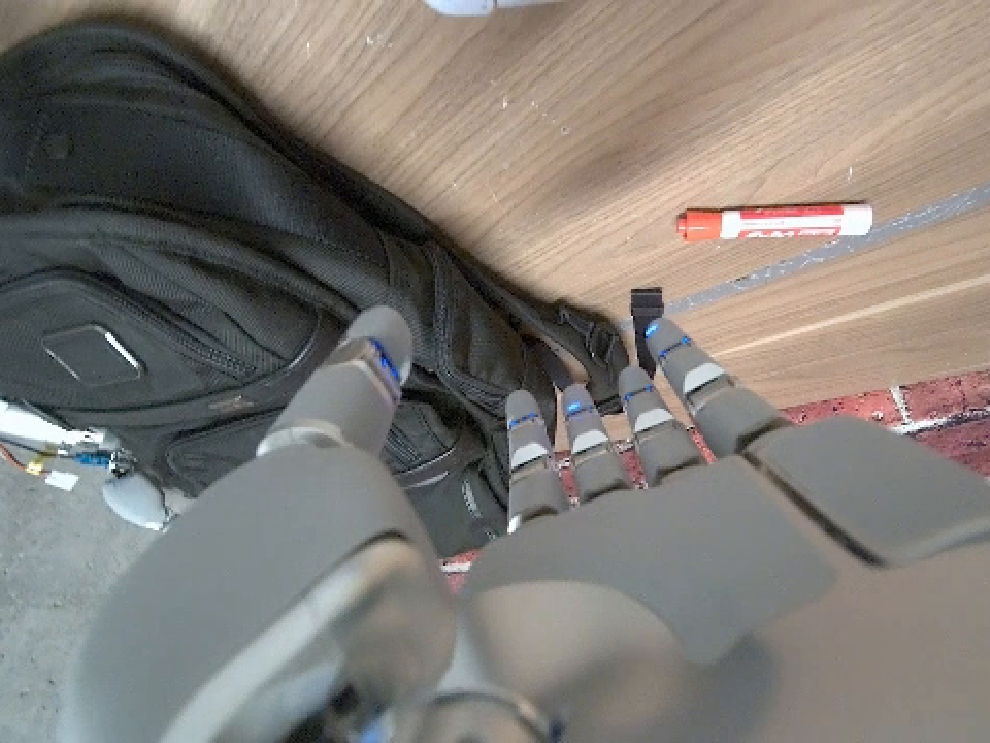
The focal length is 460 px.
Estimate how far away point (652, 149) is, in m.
0.279
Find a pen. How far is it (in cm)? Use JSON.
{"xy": [772, 219], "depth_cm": 30.3}
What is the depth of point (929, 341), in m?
0.439
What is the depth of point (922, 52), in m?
0.223
